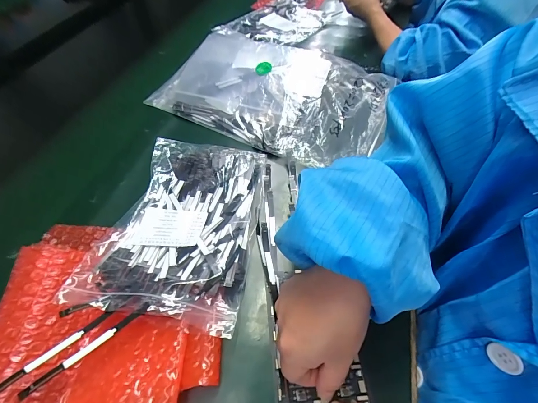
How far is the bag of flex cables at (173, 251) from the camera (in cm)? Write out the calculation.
Edge pixels: (185, 142), (149, 314)
Real size: about 19.1 cm
Size in the image = sqrt((185 - 149)^2 + (314 - 142)^2) = 176 px
Focal length: about 290 px
Depth = focal length * real size / size in the image = 290 * 19.1 / 176 = 31.5 cm
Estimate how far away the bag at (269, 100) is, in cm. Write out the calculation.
Edge pixels: (179, 67), (382, 137)
Real size: about 33.0 cm
Size in the image = sqrt((382 - 179)^2 + (137 - 67)^2) = 215 px
Depth = focal length * real size / size in the image = 290 * 33.0 / 215 = 44.5 cm
